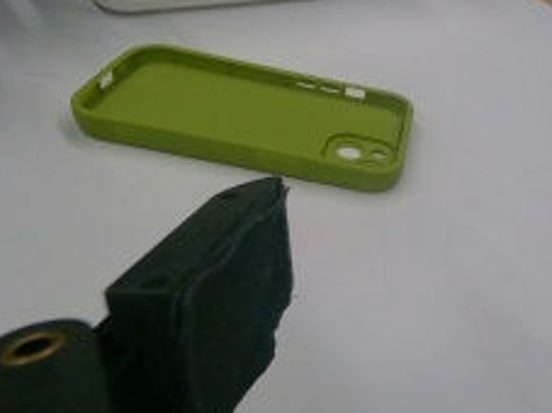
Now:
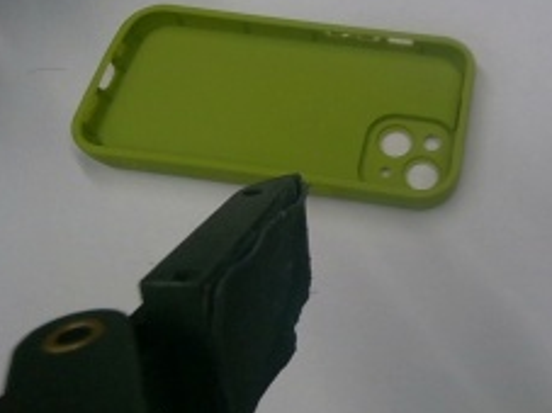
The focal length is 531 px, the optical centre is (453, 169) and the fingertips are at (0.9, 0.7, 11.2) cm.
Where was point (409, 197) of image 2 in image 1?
[362, 174]
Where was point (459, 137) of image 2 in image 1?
[401, 151]
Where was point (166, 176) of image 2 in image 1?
[149, 149]
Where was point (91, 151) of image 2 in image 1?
[87, 118]
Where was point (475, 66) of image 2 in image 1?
[413, 112]
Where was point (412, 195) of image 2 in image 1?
[364, 169]
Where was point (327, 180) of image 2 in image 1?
[293, 154]
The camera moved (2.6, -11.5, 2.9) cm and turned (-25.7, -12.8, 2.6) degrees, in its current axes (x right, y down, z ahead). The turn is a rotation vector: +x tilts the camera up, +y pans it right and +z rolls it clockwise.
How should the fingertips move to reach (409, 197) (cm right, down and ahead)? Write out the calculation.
In image 1: (362, 174)
Lens distortion: small
Corrected for the turn = (362, 174) rotated by (25.7, 12.8, -2.6) degrees = (475, -78)
Disparity in y = -78 - 197 = -275 px
Pixels from centre = -78 - 169 = -247 px
Depth = (focal length * move down - pixels from centre * move ahead) / disparity = (531 * (-11.5) - (-247) * 2.9) / (-275) = (-6106.5 - (-716.3)) / (-275) = -5390.2 / (-275) = 19.6 cm
Right of the camera = (x - centre x) * depth / focal length = (409 - 453) * 19.6 / 531 = -1.6 cm
Down from the camera = (y - centre y) * depth / focal length = (197 - 169) * 19.6 / 531 = 1.0 cm
From the fingertips = (right, down, depth) - fingertips = (-1.6, 1.0, 19.6) - (0.9, 0.7, 11.2) = (-2.5, 0.3, 8.4) cm
Between the fingers? no
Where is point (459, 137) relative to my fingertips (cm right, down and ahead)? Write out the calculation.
In image 1: (401, 151)
Lens distortion: small
Corrected for the turn = (401, 151) rotated by (25.7, 12.8, -2.6) degrees = (516, -111)
Disparity in y = -111 - 137 = -248 px
Pixels from centre = -111 - 169 = -280 px
Depth = (focal length * move down - pixels from centre * move ahead) / disparity = (531 * (-11.5) - (-280) * 2.9) / (-248) = (-6106.5 - (-812)) / (-248) = -5294.5 / (-248) = 21.3 cm
Right of the camera = (x - centre x) * depth / focal length = (459 - 453) * 21.3 / 531 = 0.2 cm
Down from the camera = (y - centre y) * depth / focal length = (137 - 169) * 21.3 / 531 = -1.3 cm
From the fingertips = (right, down, depth) - fingertips = (0.2, -1.3, 21.3) - (0.9, 0.7, 11.2) = (-0.7, -2.0, 10.1) cm
Between the fingers? no
